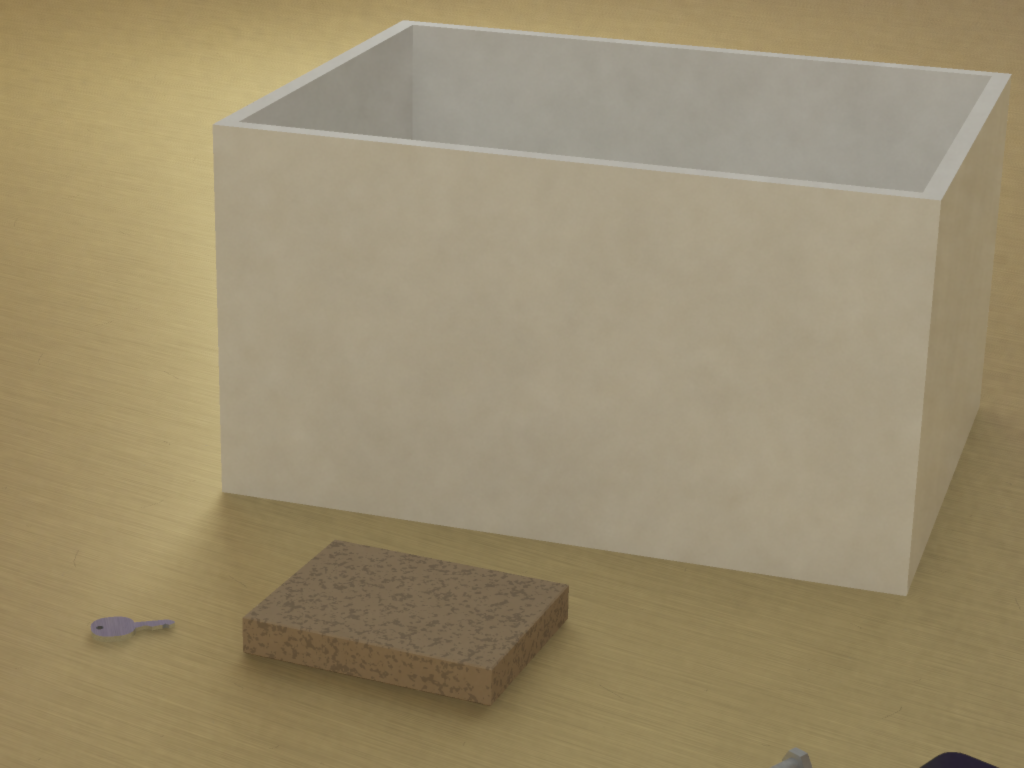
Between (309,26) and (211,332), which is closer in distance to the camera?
(211,332)

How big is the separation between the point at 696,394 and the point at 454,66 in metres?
0.387

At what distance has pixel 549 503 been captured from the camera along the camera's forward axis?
130.3cm

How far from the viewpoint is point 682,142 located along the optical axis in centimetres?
151.4

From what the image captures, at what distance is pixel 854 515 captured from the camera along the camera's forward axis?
1248 mm

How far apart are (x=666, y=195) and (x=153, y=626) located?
34.6cm

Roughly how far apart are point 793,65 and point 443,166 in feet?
1.042

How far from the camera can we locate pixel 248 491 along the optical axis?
1.362 metres

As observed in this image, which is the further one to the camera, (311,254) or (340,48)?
(340,48)

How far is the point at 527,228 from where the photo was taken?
1.252 metres

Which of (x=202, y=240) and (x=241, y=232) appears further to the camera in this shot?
(x=202, y=240)

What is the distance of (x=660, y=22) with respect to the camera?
2.629m

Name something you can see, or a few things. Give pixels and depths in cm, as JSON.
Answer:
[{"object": "key", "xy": [123, 628], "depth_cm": 119.4}]

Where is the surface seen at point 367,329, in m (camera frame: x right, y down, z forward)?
(-0.080, -0.030, 1.302)

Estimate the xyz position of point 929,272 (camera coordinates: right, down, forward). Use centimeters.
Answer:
(21.2, -5.7, 119.1)

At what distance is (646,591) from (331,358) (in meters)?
0.223

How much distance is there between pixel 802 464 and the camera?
1.248 meters

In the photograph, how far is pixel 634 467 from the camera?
127.9 centimetres
